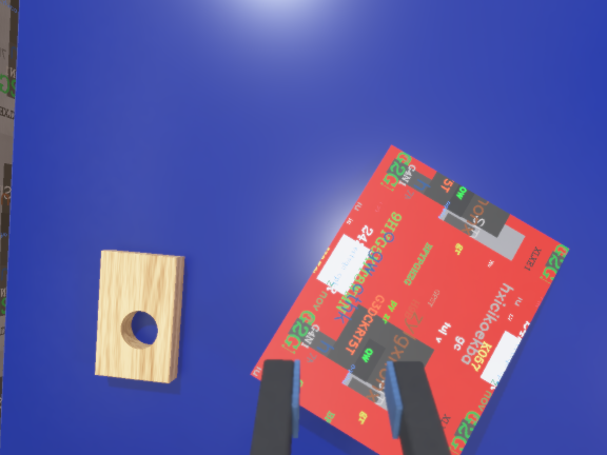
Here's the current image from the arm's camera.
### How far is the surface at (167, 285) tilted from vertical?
90°

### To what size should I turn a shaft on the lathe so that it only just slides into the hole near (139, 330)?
0.7 in

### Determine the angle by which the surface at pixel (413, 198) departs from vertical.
76°

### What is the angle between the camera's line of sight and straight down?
7°

